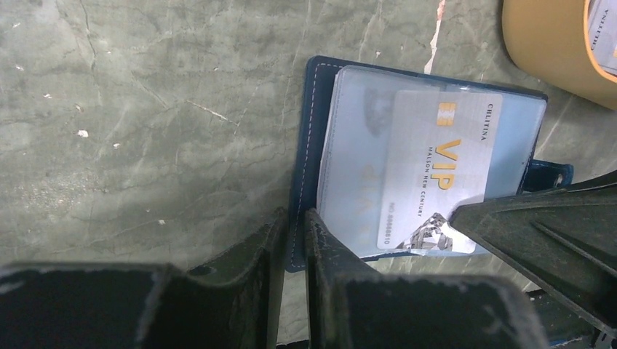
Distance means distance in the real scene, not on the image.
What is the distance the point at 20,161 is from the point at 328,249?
0.111 metres

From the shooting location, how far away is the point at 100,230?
125 mm

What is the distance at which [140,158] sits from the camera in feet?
0.401

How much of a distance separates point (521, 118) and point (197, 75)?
17.2cm

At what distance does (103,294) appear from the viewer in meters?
0.032

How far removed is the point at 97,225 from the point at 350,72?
0.394 feet

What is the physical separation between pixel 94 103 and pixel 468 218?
0.175 meters

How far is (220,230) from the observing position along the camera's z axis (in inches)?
5.65

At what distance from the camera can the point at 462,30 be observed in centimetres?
15.8

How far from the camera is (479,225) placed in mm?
161

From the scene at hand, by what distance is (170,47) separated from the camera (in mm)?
114

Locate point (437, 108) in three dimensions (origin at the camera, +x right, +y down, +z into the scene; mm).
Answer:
(63, -33, 151)

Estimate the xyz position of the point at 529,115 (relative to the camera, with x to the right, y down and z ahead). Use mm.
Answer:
(126, -35, 177)

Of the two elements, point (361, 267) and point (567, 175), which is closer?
point (361, 267)

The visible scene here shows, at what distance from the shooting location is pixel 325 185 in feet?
0.487

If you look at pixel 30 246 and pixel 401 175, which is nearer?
pixel 30 246

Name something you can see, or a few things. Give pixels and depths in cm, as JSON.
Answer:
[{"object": "table", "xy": [145, 109], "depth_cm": 11.8}, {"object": "holder", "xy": [355, 174], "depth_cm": 15.1}, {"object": "card", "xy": [435, 163], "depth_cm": 16.0}]

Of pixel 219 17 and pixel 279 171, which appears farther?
pixel 279 171
